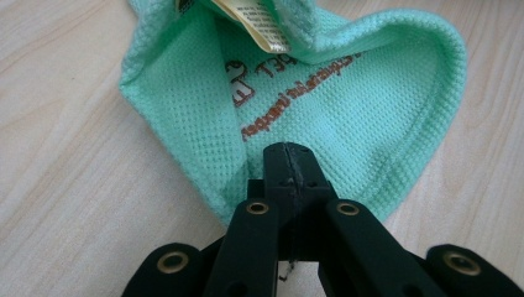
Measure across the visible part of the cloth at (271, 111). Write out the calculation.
Real size ≈ 12.6 cm
Endpoints: (139, 111), (455, 111)
Apparent size = 455 - 139 = 316 px
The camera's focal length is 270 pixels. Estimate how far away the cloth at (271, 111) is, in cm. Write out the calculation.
Distance from the camera = focal length × real size / apparent size = 270 × 12.6 / 316 = 10.8 cm
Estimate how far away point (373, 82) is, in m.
0.118
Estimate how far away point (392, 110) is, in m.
0.115
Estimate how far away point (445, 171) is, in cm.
12.6
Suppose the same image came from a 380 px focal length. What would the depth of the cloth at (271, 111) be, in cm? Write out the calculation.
Distance from the camera = focal length × real size / apparent size = 380 × 12.6 / 316 = 15.2 cm
